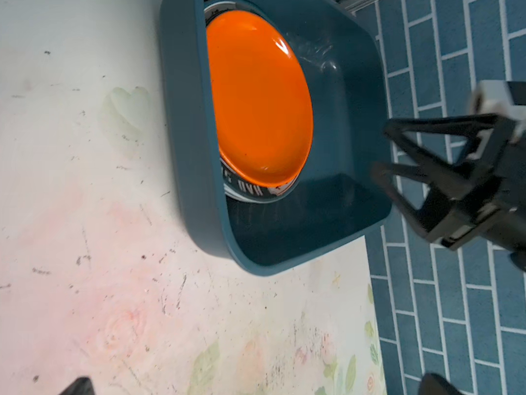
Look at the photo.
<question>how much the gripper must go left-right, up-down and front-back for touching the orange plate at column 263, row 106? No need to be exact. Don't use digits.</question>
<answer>Right six millimetres / up sixteen millimetres / forward two hundred fifty-three millimetres.</answer>
